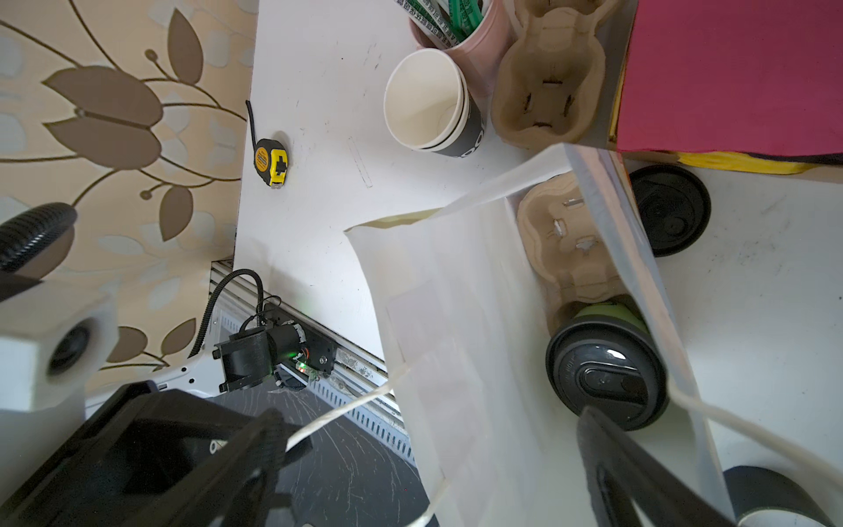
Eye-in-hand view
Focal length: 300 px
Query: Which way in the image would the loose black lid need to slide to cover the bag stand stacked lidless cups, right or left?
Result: Left
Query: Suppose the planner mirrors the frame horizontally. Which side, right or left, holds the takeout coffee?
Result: Left
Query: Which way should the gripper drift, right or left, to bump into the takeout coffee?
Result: Right
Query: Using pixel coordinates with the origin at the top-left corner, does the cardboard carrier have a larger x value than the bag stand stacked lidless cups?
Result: Yes
